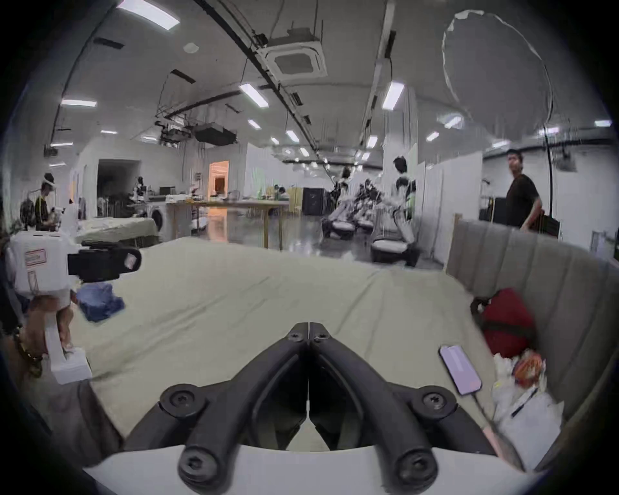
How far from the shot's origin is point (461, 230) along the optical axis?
0.797 meters

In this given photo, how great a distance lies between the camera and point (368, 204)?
186.26 inches

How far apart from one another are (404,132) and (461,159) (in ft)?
12.177

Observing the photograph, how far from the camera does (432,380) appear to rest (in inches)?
10.73

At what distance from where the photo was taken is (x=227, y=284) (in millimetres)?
661

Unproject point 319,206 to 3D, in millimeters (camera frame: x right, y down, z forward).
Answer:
(436, -1842, 8118)

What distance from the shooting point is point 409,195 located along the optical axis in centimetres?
216.9

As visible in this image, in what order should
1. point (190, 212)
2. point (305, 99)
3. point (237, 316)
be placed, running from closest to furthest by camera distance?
point (237, 316) → point (190, 212) → point (305, 99)

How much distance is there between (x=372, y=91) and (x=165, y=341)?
6.170m

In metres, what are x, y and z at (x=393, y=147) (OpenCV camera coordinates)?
(2.693, -3.231, 4.946)

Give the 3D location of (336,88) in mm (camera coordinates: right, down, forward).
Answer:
(971, -5711, 4910)

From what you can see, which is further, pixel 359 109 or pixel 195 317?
pixel 359 109

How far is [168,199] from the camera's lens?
84.80 inches

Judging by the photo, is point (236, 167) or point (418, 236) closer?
point (418, 236)

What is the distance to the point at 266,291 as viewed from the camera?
642mm

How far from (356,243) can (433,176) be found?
7.018ft

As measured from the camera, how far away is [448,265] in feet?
2.974

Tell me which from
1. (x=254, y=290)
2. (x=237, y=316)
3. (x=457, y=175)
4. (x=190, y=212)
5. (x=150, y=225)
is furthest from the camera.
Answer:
(x=190, y=212)

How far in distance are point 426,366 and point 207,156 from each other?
29.970 ft

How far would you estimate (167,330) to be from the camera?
0.353 meters

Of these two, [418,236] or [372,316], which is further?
[418,236]

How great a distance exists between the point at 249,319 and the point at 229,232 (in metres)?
4.182

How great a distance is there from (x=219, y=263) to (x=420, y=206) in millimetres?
4142
